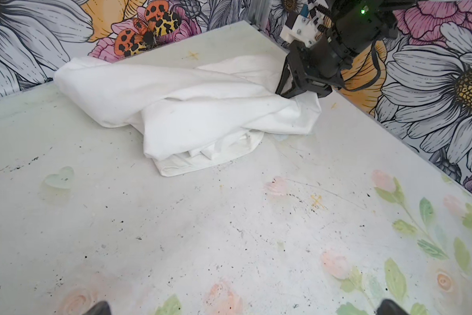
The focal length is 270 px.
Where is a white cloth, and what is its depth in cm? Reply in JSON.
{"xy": [204, 112], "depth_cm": 38.1}
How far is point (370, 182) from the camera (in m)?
0.46
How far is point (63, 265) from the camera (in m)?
0.29
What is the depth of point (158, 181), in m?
0.38
